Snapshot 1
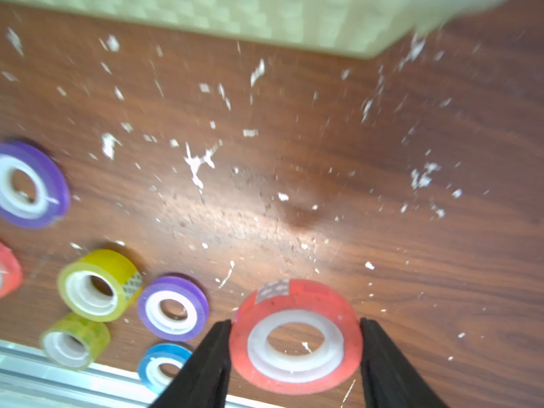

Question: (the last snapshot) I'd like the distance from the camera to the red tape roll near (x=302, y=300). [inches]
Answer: 3.2in.

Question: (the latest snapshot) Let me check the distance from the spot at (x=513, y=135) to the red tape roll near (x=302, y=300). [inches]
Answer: 6.6in.

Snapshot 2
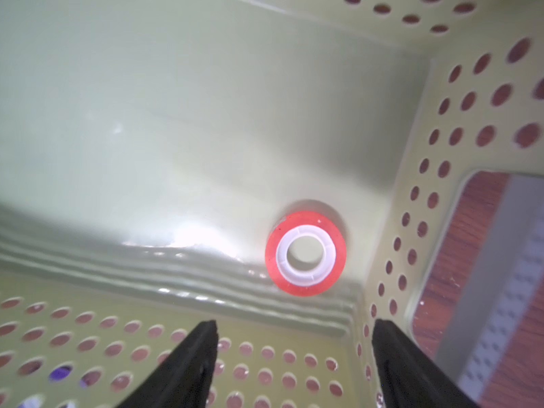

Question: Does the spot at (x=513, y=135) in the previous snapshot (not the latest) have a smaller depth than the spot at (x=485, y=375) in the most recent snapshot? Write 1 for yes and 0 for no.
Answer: 0

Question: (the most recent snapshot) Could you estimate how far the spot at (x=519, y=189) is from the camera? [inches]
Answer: 3.0in.

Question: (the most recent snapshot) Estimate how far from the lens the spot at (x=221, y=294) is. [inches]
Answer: 6.6in.

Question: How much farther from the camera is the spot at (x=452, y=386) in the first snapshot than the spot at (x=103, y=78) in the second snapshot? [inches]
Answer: 2.1in.

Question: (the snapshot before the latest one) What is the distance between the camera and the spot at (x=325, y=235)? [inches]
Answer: 6.4in.

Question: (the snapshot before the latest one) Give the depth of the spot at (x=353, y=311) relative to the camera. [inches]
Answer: 3.4in.

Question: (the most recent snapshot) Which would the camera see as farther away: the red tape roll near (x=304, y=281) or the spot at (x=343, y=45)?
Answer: The red tape roll near (x=304, y=281).

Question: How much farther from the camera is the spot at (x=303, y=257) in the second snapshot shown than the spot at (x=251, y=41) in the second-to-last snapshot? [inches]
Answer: 1.0in.

